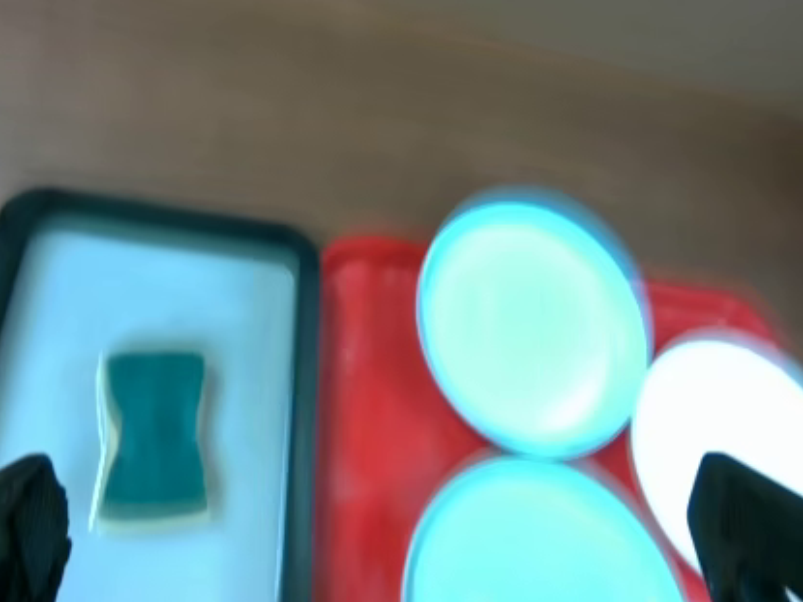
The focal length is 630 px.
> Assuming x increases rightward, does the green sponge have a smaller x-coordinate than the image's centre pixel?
Yes
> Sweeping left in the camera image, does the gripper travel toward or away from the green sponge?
Toward
